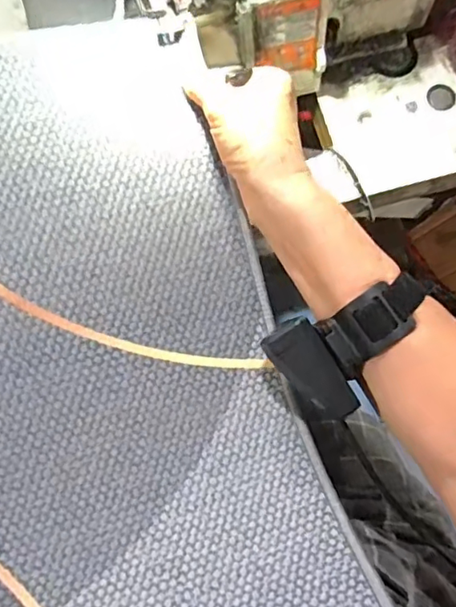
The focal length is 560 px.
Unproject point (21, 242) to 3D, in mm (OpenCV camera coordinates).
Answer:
(-130, -38, 360)

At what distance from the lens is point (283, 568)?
1.113 feet

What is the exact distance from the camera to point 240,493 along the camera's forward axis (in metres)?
0.37

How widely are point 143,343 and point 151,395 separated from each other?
0.04 meters

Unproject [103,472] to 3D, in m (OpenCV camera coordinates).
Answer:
(-0.080, 0.110, 0.360)

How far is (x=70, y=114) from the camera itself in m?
0.38

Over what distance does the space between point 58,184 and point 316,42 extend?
0.24 m

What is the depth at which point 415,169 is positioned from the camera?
1.652 feet

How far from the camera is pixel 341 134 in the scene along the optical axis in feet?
1.66

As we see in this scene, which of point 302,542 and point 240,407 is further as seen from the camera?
point 240,407

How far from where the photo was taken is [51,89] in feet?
1.27

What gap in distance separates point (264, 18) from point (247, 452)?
0.32m

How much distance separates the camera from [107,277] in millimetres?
370

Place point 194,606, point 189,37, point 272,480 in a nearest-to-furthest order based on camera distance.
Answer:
point 194,606
point 272,480
point 189,37

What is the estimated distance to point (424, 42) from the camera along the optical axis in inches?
21.07

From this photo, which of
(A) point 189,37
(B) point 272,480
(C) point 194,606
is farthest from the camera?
(A) point 189,37

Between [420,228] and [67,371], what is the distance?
54.2cm

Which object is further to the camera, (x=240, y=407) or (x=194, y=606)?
(x=240, y=407)

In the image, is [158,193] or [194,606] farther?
[158,193]

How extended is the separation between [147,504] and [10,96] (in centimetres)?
28.2

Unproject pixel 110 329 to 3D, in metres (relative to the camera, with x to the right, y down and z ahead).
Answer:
(-0.077, 0.017, 0.369)

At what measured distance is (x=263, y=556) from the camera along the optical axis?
0.35 metres

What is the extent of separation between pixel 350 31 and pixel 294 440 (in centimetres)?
36.0
